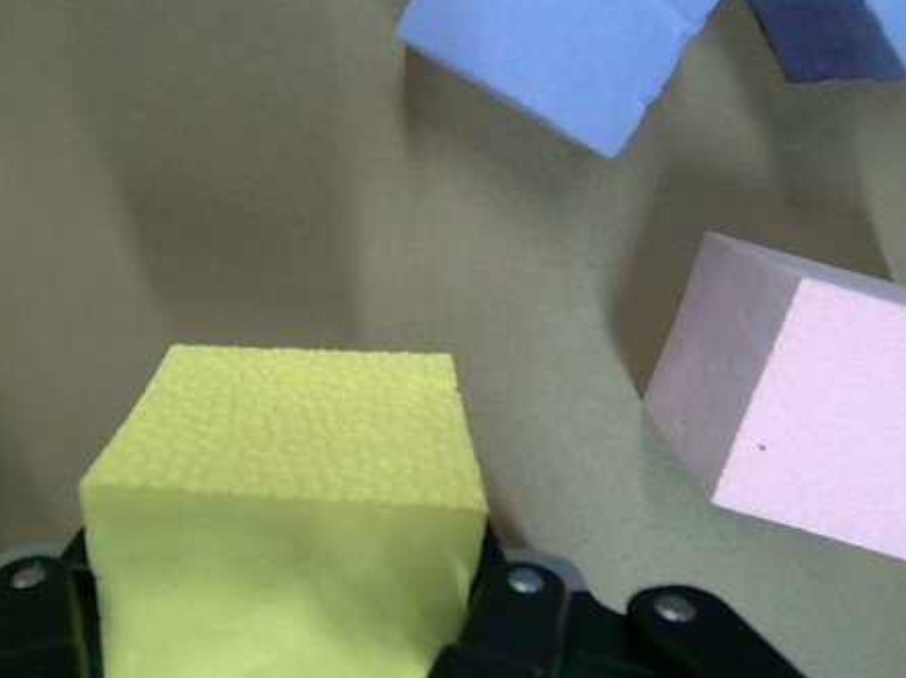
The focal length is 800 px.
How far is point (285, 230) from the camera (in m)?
0.26
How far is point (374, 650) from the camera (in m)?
0.12
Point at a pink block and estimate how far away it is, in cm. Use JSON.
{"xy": [822, 396], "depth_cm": 18.5}
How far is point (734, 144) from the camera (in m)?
0.24
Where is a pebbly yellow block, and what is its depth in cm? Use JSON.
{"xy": [285, 509], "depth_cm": 11.3}
